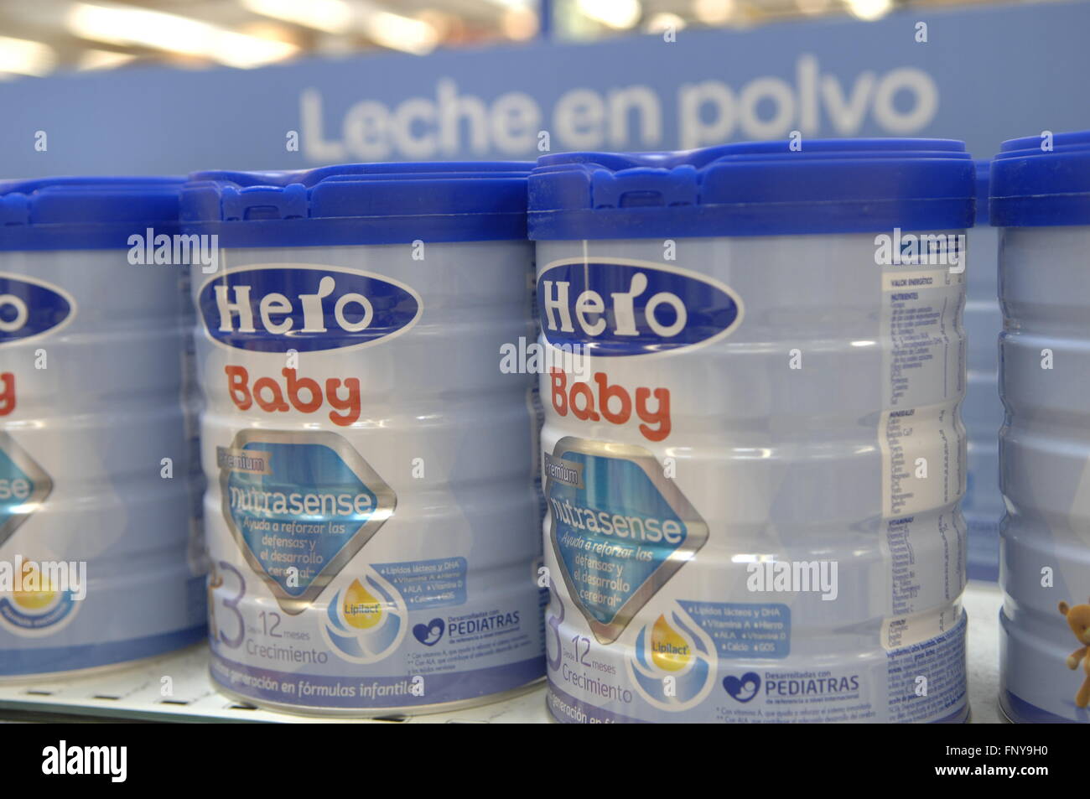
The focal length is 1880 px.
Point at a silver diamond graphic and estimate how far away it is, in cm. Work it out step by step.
Position in the image: (667, 565)
Edges: (624, 630), (628, 445)
Apparent size = √((628 − 624)² + (630 − 445)²) = 185 px
Actual size ≈ 5.6 cm
Depth = focal length × actual size / apparent size = 1880 × 5.6 / 185 = 56.9 cm
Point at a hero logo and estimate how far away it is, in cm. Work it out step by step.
Position in the image: (305, 308)
Edges: (200, 308), (421, 309)
Apparent size = √((421 − 200)² + (309 − 308)²) = 221 px
Actual size ≈ 7.0 cm
Depth = focal length × actual size / apparent size = 1880 × 7.0 / 221 = 59.5 cm
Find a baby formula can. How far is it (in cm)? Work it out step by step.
Position in the image: (756, 432)
Edges: (752, 719), (756, 144)
Apparent size = √((756 − 752)² + (719 − 144)²) = 575 px
Actual size ≈ 17.1 cm
Depth = focal length × actual size / apparent size = 1880 × 17.1 / 575 = 55.9 cm
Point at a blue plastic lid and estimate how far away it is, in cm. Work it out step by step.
Position in the image: (755, 191)
Edges: (530, 197), (974, 178)
Apparent size = √((974 − 530)² + (197 − 178)²) = 444 px
Actual size ≈ 13.0 cm
Depth = focal length × actual size / apparent size = 1880 × 13.0 / 444 = 55.0 cm
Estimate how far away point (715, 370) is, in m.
0.55
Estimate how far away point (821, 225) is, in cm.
54.3
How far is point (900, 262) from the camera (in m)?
0.55
